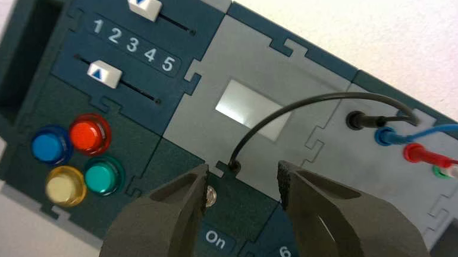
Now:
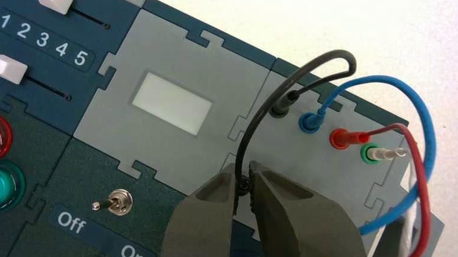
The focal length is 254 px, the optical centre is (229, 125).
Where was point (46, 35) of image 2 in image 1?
[135, 41]
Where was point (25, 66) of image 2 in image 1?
[120, 72]
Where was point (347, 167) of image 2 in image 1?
[417, 179]
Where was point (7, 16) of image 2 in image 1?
[99, 21]
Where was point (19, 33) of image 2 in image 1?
[110, 38]
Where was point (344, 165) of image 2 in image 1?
[414, 177]
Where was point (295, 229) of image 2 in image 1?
on the gripper
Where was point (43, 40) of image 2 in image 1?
[133, 45]
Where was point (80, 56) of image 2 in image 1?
[167, 62]
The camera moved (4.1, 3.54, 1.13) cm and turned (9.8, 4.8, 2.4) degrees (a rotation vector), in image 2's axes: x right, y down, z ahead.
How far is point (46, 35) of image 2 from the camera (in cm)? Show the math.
Match in image 1: (135, 41)
Lens distortion: small
Corrected for the turn = (135, 41) rotated by (-9.8, -4.8, -2.4) degrees = (112, 89)
Disparity in x = 112 − 46 = 66 px
Pixels from centre = 112 − 229 = -117 px
Depth = (focal length × move right − pixels from centre × move ahead) ÷ disparity = (254 × 4.1 − (-117) × 1.13) ÷ 66 = (1041.4 − (-132.21)) ÷ 66 = 1173.61 ÷ 66 = 17.8 cm
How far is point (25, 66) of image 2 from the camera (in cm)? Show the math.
Match in image 1: (120, 72)
Lens distortion: small
Corrected for the turn = (120, 72) rotated by (-9.8, -4.8, -2.4) degrees = (95, 120)
Disparity in x = 95 − 25 = 70 px
Pixels from centre = 95 − 229 = -134 px
Depth = (focal length × move right − pixels from centre × move ahead) ÷ disparity = (254 × 4.1 − (-134) × 1.13) ÷ 70 = (1041.4 − (-151.42)) ÷ 70 = 1192.82 ÷ 70 = 17.0 cm
